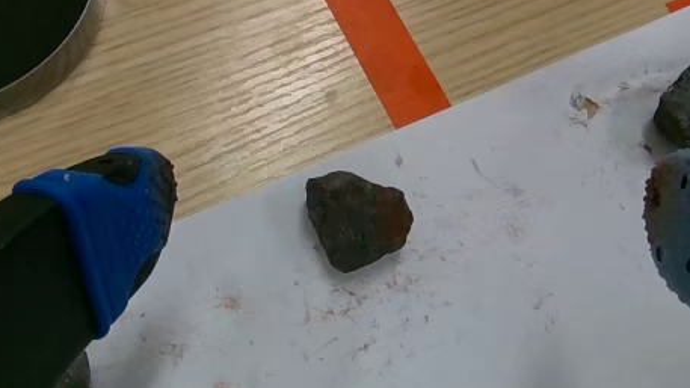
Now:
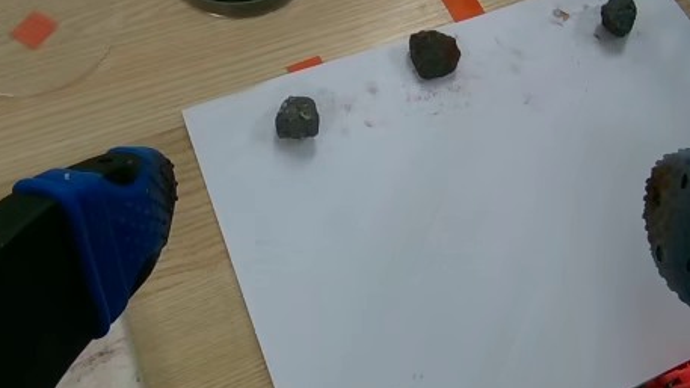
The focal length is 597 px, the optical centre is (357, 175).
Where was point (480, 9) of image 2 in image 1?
[442, 98]
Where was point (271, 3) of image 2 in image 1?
[8, 100]
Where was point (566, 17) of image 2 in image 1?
[594, 109]
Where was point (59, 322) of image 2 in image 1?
on the gripper
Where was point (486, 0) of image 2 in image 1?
[452, 78]
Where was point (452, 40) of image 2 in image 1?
[396, 195]
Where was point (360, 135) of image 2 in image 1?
out of view
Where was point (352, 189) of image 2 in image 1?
out of view
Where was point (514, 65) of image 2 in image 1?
[509, 221]
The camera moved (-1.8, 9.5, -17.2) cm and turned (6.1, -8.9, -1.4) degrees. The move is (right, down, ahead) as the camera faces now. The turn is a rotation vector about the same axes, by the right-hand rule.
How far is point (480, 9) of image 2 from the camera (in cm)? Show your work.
Same point in image 1: (442, 98)
Lens distortion: small
Without the rotation = (442, 98) rotated by (-6.1, 8.9, 1.4) degrees = (540, 164)
Parallax in y = 164 - 9 = 155 px
Pixels from centre = 164 - 175 = -11 px
Depth = (focal length × move down - pixels from centre × move ahead) / parallax = (597 × 9.5 - (-11) × (-17.2)) / 155 = (5671.5 - 189.2) / 155 = 5482.3 / 155 = 35.4 cm
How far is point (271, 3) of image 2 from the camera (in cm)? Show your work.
Same point in image 1: (8, 100)
Lens distortion: small
Without the rotation = (8, 100) rotated by (-6.1, 8.9, 1.4) degrees = (126, 160)
Parallax in y = 160 - 3 = 157 px
Pixels from centre = 160 - 175 = -15 px
Depth = (focal length × move down - pixels from centre × move ahead) / parallax = (597 × 9.5 - (-15) × (-17.2)) / 157 = (5671.5 - 258) / 157 = 5413.5 / 157 = 34.5 cm
